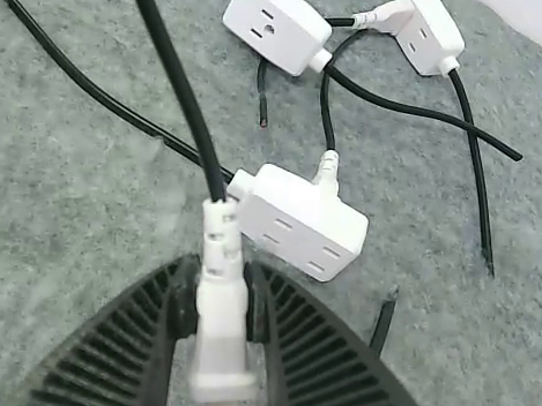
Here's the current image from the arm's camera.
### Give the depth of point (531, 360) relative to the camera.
about 9.9 inches

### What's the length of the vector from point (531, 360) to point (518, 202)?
about 3.7 inches

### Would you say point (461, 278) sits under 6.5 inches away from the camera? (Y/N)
N

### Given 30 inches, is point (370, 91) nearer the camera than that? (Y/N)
Y

